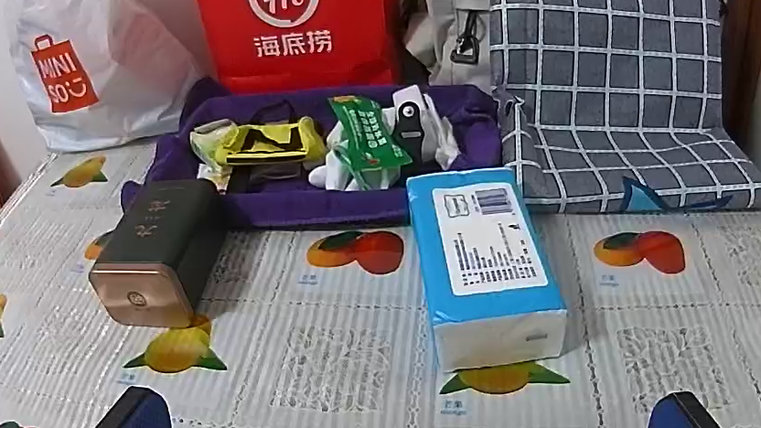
If someone subtracted the length of the blue tissue pack from the length of the grey checked cloth at pixel <605, 37> and got a negative number, did they make an error? yes
Which would be less likely to stick out past the edges of a small coaster if placed on it, the grey checked cloth at pixel <605, 37> or the blue tissue pack? the blue tissue pack
